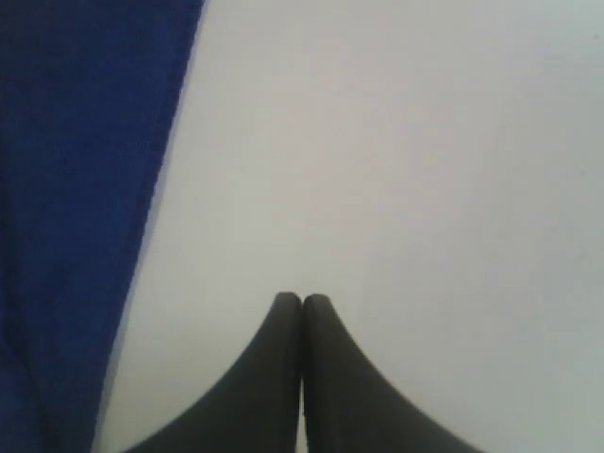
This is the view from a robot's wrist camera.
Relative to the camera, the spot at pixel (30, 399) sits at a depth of 170 millimeters.
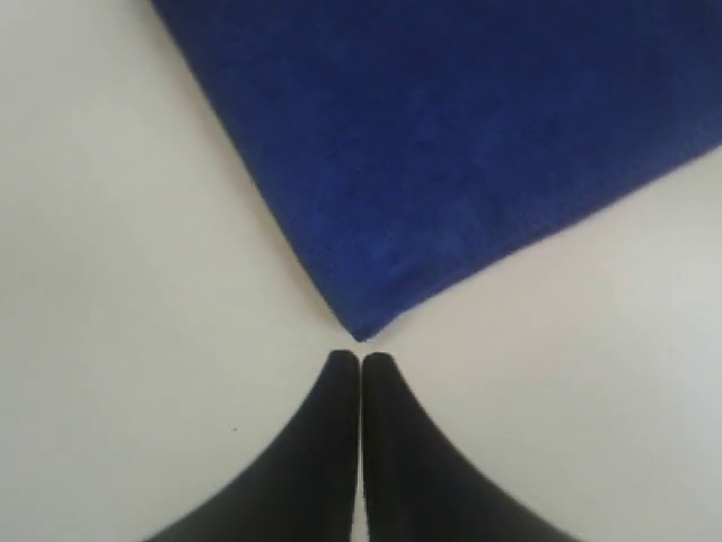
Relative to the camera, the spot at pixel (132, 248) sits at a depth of 197 millimeters.
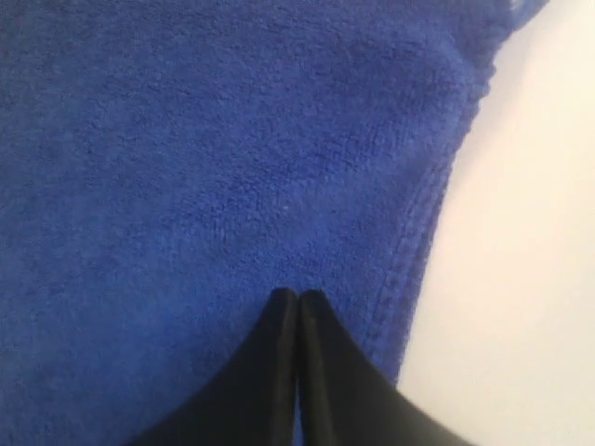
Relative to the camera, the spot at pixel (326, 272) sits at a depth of 122 millimeters.
